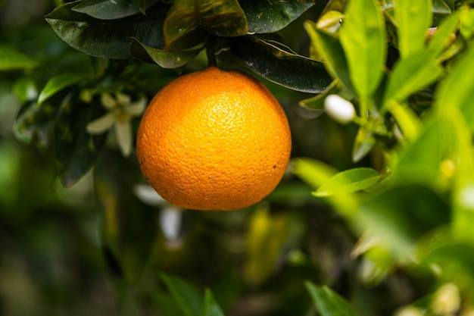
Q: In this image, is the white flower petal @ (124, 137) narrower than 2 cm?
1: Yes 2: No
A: 1
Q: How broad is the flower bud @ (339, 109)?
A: 1.2 cm
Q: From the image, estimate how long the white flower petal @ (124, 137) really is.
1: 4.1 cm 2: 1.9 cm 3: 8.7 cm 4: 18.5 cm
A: 2
